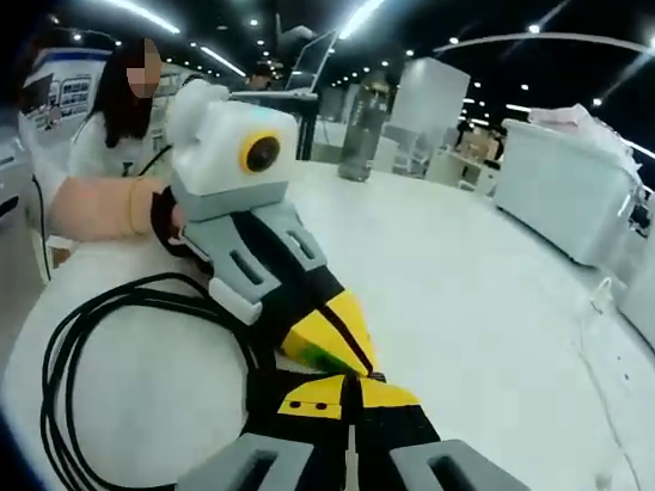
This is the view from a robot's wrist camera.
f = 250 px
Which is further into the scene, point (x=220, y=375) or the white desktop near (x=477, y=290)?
white desktop near (x=477, y=290)

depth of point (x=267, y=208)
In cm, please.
17.5

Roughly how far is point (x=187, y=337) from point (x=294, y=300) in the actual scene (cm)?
7.9

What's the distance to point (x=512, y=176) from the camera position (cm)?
55.4

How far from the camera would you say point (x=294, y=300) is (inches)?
5.2

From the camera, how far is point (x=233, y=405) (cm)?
10.5

